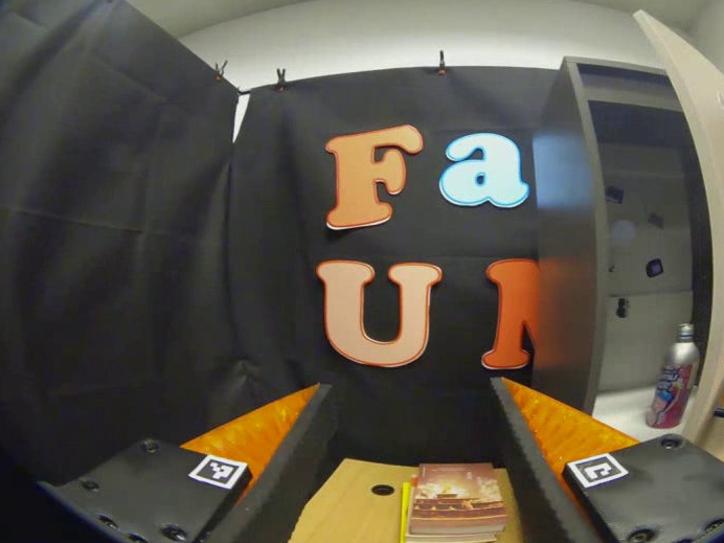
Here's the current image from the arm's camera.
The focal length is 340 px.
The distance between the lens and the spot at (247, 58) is 154.7 centimeters.
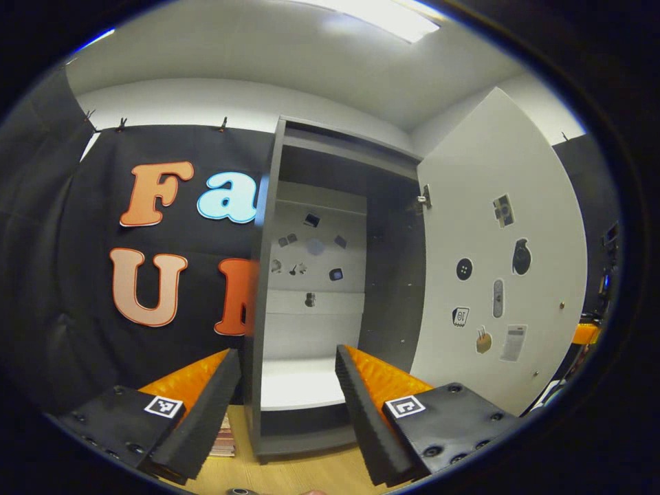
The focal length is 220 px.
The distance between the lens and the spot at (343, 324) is 63.5 centimeters.
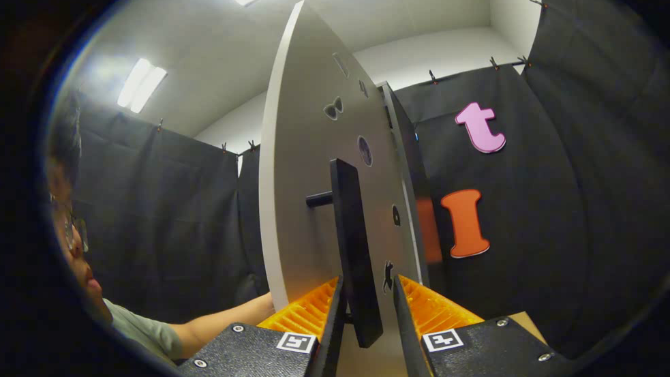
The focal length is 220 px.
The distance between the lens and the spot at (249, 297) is 109.3 centimeters.
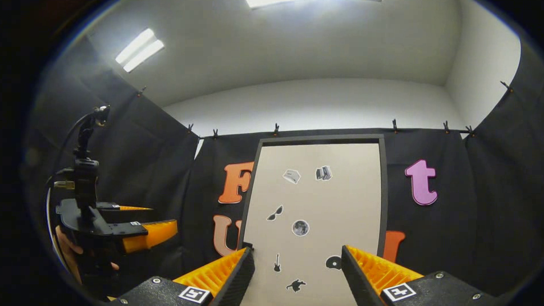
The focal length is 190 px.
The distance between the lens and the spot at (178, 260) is 105.1 centimeters.
